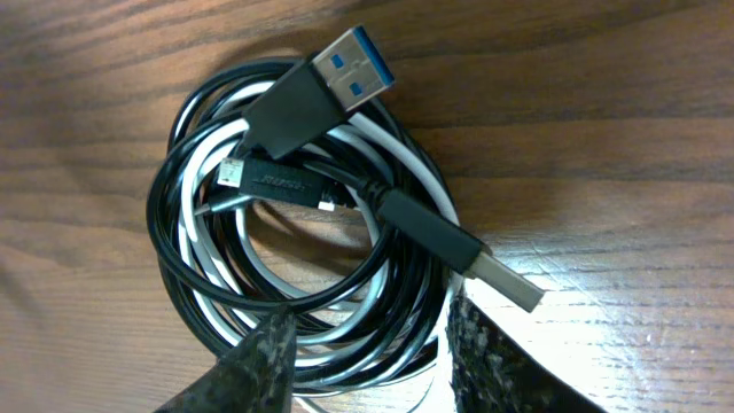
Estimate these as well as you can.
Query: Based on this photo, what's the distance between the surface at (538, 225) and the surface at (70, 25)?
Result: approximately 17.0 centimetres
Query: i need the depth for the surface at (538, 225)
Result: approximately 10.2 centimetres
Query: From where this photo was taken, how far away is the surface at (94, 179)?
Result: approximately 15.0 centimetres
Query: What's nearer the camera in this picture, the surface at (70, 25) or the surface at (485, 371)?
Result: the surface at (485, 371)
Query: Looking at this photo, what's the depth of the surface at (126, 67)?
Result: approximately 12.9 centimetres
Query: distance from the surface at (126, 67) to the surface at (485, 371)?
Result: approximately 14.5 centimetres
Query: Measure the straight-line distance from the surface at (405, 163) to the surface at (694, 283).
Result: approximately 8.0 centimetres
